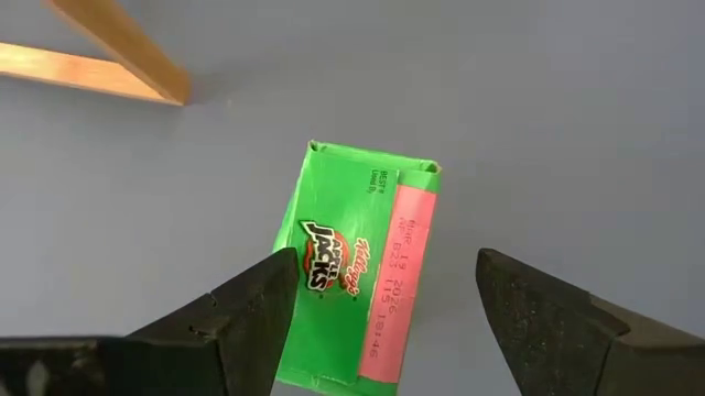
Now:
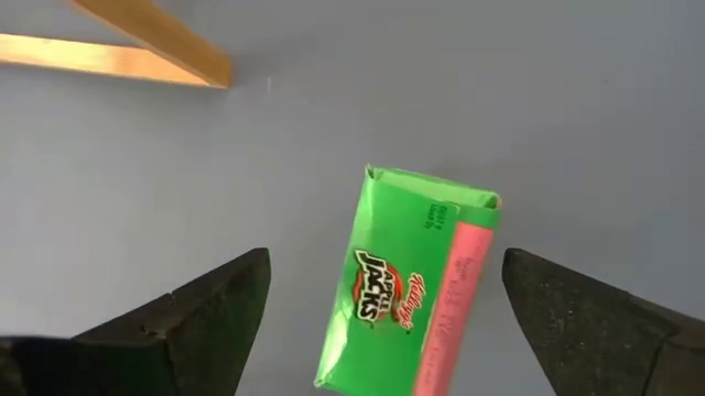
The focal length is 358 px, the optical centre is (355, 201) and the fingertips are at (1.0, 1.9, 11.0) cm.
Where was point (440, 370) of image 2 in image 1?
[388, 340]
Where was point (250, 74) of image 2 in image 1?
[209, 93]
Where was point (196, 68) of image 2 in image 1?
[153, 79]
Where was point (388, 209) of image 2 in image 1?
[332, 179]
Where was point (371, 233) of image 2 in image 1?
[318, 204]
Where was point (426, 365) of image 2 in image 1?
[373, 335]
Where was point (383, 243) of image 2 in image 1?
[330, 212]
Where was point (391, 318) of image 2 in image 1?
[339, 285]
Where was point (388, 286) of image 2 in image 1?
[336, 253]
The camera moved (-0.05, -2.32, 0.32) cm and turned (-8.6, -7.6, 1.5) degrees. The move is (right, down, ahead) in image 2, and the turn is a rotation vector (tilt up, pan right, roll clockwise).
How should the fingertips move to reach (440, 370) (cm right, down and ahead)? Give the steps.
In image 1: (388, 340)
Lens distortion: small
Corrected for the turn = (388, 340) rotated by (8.6, 7.6, -1.5) degrees = (437, 282)
Shift in y = 282 − 370 = -88 px
Pixels from centre = 282 − 201 = 81 px
Depth = (focal length × move down − pixels from centre × move ahead) ÷ shift = (358 × (-2.32) − 81 × 0.32) ÷ (-88) = (-830.56 − 25.92) ÷ (-88) = -856.48 ÷ (-88) = 9.7 cm
Right of the camera = (x − centre x) × depth ÷ focal length = (440 − 355) × 9.7 ÷ 358 = 2.3 cm
Down from the camera = (y − centre y) × depth ÷ focal length = (370 − 201) × 9.7 ÷ 358 = 4.6 cm
Offset = (right, down, depth) − fingertips = (2.3, 4.6, 9.7) − (1.0, 1.9, 11.0) = (1.3, 2.7, -1.3) cm
Is that point where the fingertips would close? no
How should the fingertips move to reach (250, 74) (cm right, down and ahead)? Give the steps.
In image 1: (209, 93)
Lens distortion: small
Corrected for the turn = (209, 93) rotated by (8.6, 7.6, -1.5) degrees = (252, 41)
Shift in y = 41 − 74 = -33 px
Pixels from centre = 41 − 201 = -160 px
Depth = (focal length × move down − pixels from centre × move ahead) ÷ shift = (358 × (-2.32) − (-160) × 0.32) ÷ (-33) = (-830.56 − (-51.2)) ÷ (-33) = -779.36 ÷ (-33) = 23.6 cm
Right of the camera = (x − centre x) × depth ÷ focal length = (250 − 355) × 23.6 ÷ 358 = -6.9 cm
Down from the camera = (y − centre y) × depth ÷ focal length = (74 − 201) × 23.6 ÷ 358 = -8.4 cm
Offset = (right, down, depth) − fingertips = (-6.9, -8.4, 23.6) − (1.0, 1.9, 11.0) = (-7.9, -10.3, 12.6) cm
Is that point where the fingertips would close? no
